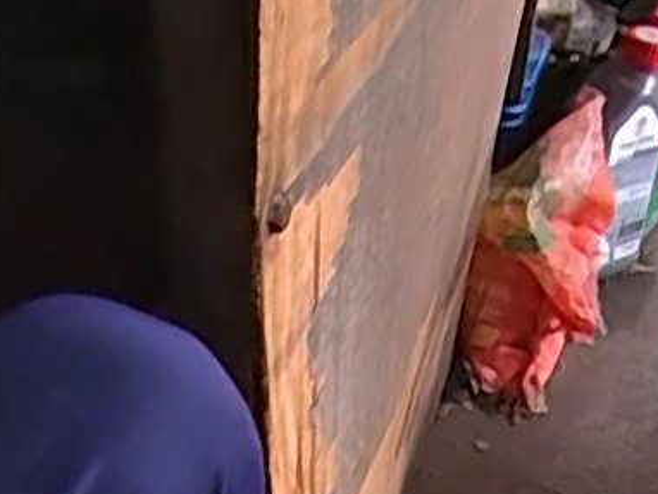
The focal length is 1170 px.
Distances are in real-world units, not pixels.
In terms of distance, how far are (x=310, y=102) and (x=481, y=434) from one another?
651 millimetres

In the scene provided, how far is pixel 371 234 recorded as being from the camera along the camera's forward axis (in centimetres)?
49.8

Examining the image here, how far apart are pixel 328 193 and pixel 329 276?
0.107 ft

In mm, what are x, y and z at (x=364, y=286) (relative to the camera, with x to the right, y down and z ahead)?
(15, 17, 505)

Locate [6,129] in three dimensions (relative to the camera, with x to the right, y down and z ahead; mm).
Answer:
(-169, -61, 623)

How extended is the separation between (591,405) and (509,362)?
0.086m

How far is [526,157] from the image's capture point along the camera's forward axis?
1111mm

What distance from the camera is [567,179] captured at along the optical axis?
106.7 centimetres

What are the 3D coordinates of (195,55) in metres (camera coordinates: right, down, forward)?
(-0.038, -0.054, 0.336)

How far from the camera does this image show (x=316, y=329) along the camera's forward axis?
1.420 ft

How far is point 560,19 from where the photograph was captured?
1300 millimetres

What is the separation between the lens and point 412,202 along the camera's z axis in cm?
56.0

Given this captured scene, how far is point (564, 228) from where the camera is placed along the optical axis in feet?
3.529

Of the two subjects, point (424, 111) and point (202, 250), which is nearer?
point (202, 250)

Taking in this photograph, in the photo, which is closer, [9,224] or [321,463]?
[321,463]

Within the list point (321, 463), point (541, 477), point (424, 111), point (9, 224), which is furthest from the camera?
point (541, 477)

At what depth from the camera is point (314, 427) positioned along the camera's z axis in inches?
18.09

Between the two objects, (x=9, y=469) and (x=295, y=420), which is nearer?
(x=9, y=469)

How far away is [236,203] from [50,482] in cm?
10.2

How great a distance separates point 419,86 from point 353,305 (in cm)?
10.6

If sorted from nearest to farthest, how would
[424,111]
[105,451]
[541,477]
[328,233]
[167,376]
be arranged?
[105,451]
[167,376]
[328,233]
[424,111]
[541,477]

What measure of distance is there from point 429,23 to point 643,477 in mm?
568

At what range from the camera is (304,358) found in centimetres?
42.0
